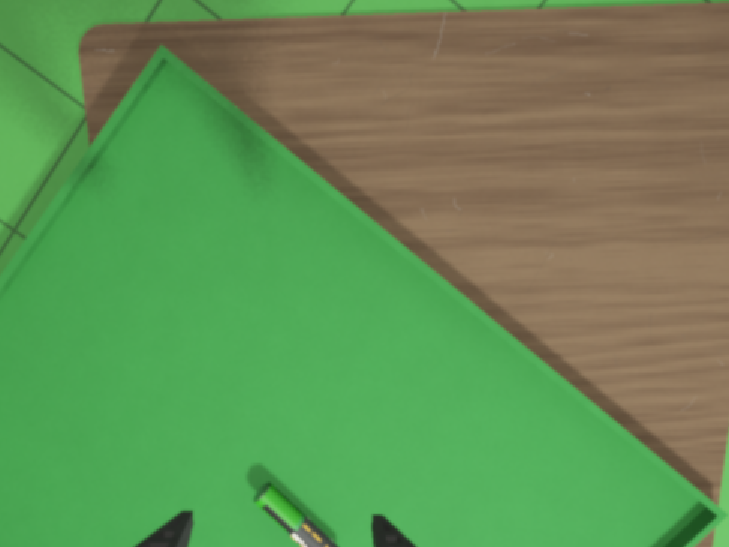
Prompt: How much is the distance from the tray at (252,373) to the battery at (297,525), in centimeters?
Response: 6.7 centimeters

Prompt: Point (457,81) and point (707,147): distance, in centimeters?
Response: 10.0 centimeters

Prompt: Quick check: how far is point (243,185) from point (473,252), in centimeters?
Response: 9.4 centimeters

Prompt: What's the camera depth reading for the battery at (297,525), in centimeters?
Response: 23.9 centimeters

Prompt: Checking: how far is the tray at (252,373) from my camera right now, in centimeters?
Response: 23.6 centimeters

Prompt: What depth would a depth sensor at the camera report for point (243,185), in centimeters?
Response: 22.3 centimeters

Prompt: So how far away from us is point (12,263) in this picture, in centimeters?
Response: 21.3 centimeters

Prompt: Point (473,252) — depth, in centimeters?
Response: 23.9 centimeters

